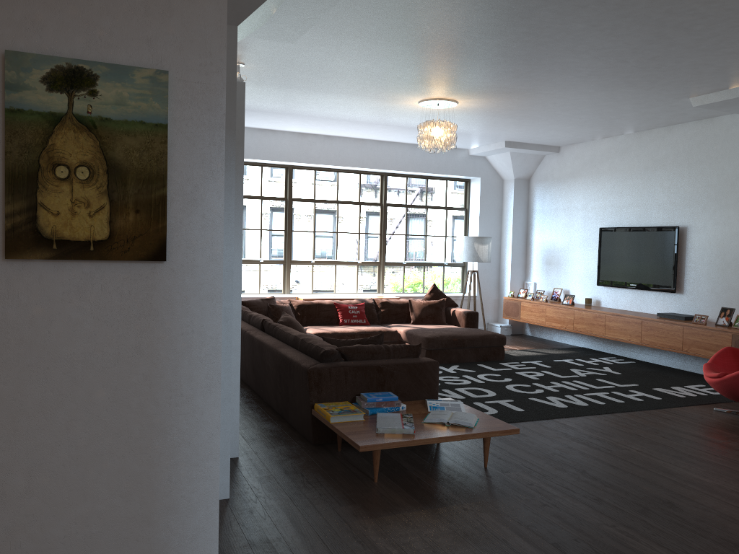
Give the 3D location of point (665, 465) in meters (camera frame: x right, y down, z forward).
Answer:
(1.97, 1.25, 4.25)

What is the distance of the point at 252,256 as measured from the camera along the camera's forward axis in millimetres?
9386

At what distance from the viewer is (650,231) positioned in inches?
320

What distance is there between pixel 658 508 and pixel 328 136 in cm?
709

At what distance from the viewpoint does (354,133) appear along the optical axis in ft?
30.1

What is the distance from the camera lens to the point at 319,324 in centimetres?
838

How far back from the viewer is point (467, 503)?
11.6 ft

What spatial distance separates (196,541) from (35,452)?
0.60m

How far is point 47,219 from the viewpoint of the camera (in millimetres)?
1901

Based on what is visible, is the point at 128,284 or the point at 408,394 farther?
the point at 408,394

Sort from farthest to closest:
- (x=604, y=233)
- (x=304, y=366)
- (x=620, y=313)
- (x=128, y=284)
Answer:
(x=604, y=233), (x=620, y=313), (x=304, y=366), (x=128, y=284)

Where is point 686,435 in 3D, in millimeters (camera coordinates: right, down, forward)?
(2462, 1230, 4969)

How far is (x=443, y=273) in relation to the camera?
10.7 meters

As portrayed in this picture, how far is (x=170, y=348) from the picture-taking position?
2.09 m

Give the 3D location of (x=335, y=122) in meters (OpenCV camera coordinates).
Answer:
(-0.45, -2.02, 8.34)

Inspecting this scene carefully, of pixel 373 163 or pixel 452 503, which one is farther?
pixel 373 163

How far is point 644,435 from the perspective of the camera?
493cm

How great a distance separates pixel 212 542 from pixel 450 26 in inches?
149

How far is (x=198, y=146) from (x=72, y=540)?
1311 mm

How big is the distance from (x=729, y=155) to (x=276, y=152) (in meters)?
5.71

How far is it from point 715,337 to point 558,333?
3.09 m

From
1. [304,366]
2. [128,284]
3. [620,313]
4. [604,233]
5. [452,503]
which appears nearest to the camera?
[128,284]

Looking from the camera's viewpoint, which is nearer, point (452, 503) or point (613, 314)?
point (452, 503)
